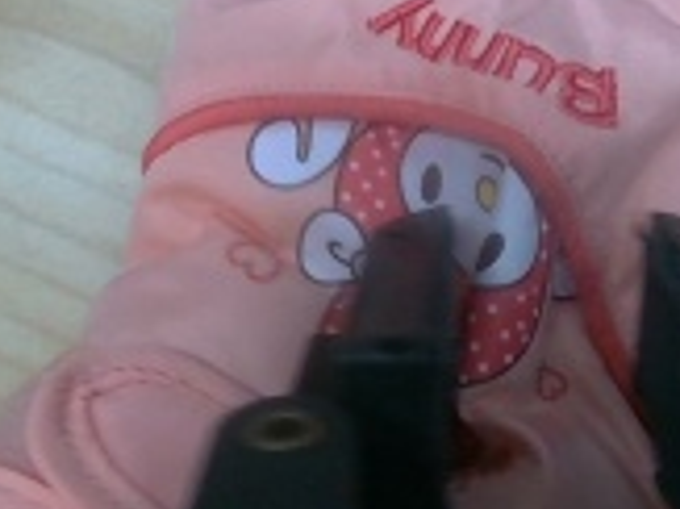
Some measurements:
Operator: Tell me the distance from the camera to the spot at pixel 52,465.
A: 135 mm B: 93 mm
Robot: B
Operator: how much further back is the spot at pixel 102,260 compared to the spot at pixel 327,260
A: 30 mm B: 18 mm C: 50 mm
Robot: A
Operator: Now determine: the spot at pixel 406,502 or the spot at pixel 406,168, which is farther from the camera?
A: the spot at pixel 406,502 B: the spot at pixel 406,168
Robot: B
Operator: Are the camera and the spot at pixel 269,377 more than 55 mm apart?
A: Yes B: No
Robot: A
Operator: What's the z-distance of the spot at pixel 173,373 from the camera?
A: 144 mm B: 66 mm C: 213 mm D: 98 mm
Robot: D
Operator: What's the distance between the spot at pixel 173,373 and the spot at pixel 406,168?
A: 37 mm B: 18 mm
Robot: A
